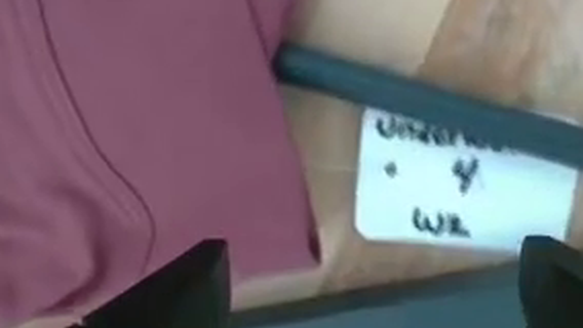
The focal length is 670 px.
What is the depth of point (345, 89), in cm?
15.8
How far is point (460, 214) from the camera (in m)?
0.166
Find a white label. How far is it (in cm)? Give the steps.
Pixel: (456, 191)
Opposite edges: (357, 173), (572, 191)
Apparent span = √((572 − 357)² + (191 − 173)²) = 216 px
Real span ≈ 5.2 cm
Depth = focal length × real span / apparent span = 670 × 5.2 / 216 = 16.1 cm
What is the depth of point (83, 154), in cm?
17.7
